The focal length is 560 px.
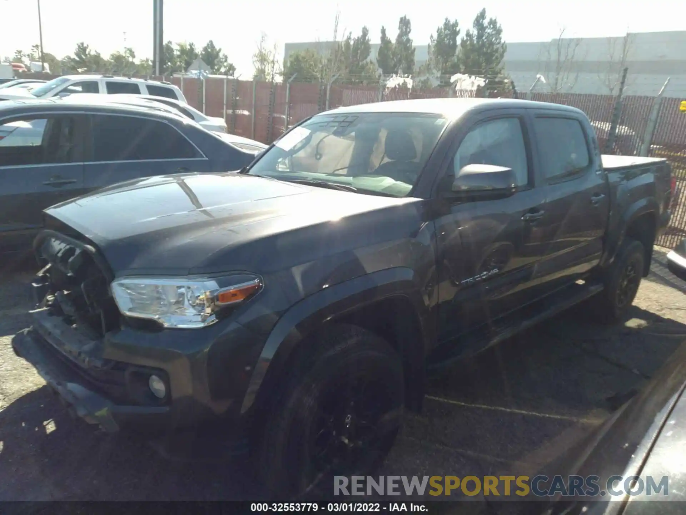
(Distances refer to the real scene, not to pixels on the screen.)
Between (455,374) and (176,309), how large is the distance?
2455 mm

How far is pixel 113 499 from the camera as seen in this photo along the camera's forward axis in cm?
261

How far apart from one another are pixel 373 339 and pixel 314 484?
0.68 meters

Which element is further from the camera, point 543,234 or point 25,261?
point 25,261

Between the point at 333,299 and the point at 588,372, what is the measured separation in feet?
9.00

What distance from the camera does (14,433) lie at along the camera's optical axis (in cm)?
302

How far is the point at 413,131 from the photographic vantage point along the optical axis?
3357 millimetres

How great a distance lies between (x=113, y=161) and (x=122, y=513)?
12.9 ft

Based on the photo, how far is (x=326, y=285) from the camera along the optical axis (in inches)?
93.4

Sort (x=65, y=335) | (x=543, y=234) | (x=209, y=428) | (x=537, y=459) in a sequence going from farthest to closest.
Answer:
(x=543, y=234) > (x=537, y=459) > (x=65, y=335) > (x=209, y=428)

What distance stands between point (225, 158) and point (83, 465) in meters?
3.94

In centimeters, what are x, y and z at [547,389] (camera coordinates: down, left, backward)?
(92, -143, -393)

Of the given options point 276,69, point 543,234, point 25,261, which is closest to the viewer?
point 543,234

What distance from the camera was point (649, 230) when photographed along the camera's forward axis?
5238mm

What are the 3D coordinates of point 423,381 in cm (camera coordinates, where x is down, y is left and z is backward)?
(65, -42, -294)

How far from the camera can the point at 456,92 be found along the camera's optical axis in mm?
14281

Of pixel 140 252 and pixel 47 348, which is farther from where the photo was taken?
pixel 47 348

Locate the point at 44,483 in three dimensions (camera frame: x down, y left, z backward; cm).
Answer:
(107, 142, -267)

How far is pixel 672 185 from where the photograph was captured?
5699 millimetres

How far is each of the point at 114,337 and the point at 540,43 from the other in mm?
53603

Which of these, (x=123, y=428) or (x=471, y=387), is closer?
(x=123, y=428)

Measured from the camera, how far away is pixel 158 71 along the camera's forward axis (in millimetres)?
24797

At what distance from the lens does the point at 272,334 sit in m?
2.20
